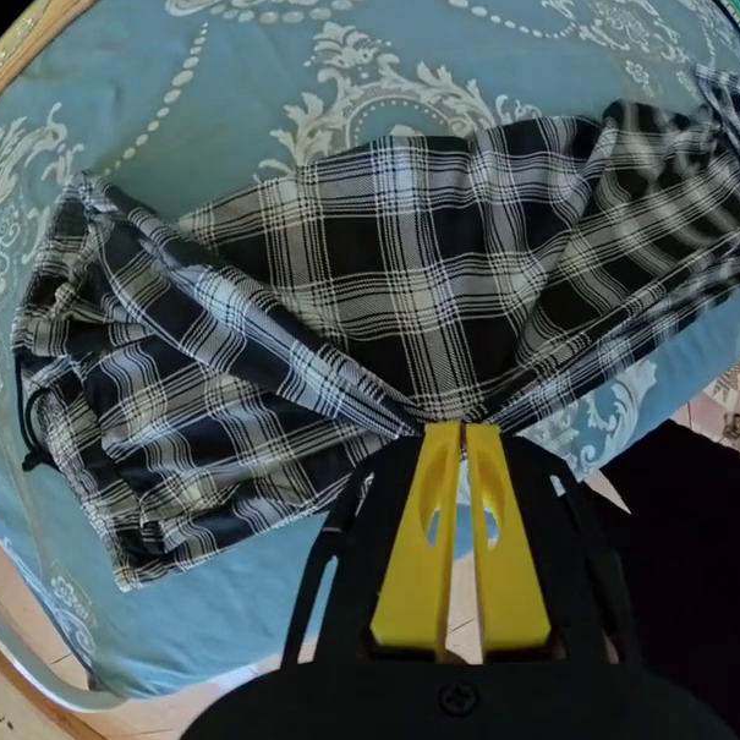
So how far away from us is the point at x=338, y=147 in this picture? Answer in inches. Return JSON.
Answer:
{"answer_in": 9.7}
How far does the point at x=699, y=242 lie from the point of view of this shot? Answer in inches. Return JSON.
Answer:
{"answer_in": 9.2}
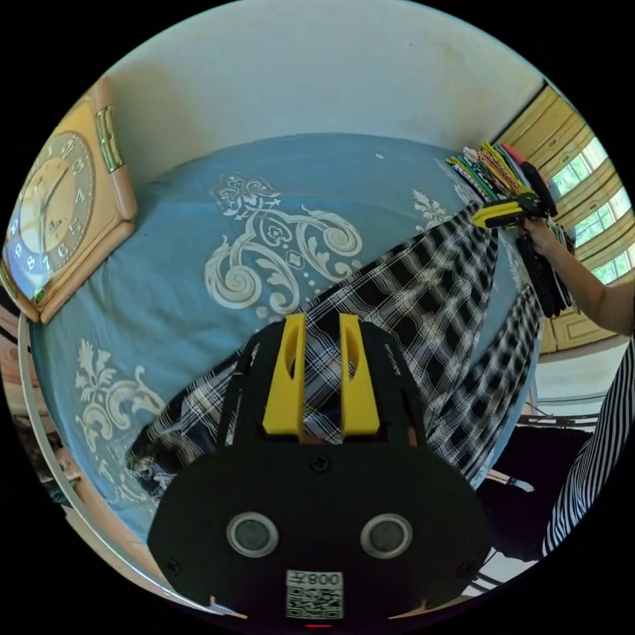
So how far away from us is the point at x=467, y=343 in this picture? Answer in inches. Return JSON.
Answer:
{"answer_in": 11.1}
How far does the point at x=247, y=296 lie from the point of view of this shot? Answer in inches. Return JSON.
Answer:
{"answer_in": 8.6}
